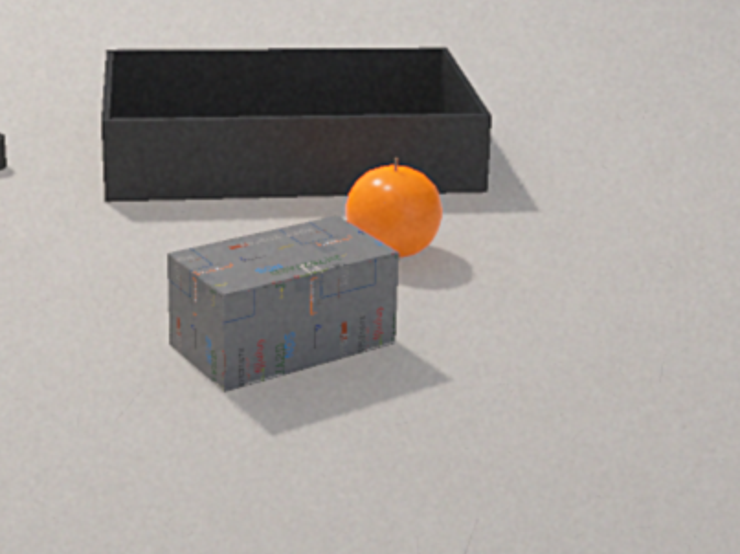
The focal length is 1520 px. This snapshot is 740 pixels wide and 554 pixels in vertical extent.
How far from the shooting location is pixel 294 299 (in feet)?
3.143

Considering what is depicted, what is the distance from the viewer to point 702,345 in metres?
1.028

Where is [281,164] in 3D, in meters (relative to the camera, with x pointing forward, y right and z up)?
(1.243, -0.072, 0.092)

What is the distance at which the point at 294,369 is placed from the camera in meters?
0.979

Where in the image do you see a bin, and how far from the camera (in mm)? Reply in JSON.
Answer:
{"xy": [287, 142], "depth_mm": 1236}

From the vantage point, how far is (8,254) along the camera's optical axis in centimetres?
113.9

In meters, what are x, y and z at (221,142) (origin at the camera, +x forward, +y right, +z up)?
(1.228, -0.119, 0.109)

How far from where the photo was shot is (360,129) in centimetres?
124.0

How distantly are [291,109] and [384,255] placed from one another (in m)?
0.476

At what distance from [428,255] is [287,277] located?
0.226 m

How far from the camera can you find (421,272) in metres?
1.127

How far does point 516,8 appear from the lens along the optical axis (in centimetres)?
185.1

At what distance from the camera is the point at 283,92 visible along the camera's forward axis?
4.674ft

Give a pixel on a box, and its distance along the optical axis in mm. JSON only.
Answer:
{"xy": [281, 301], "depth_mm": 953}
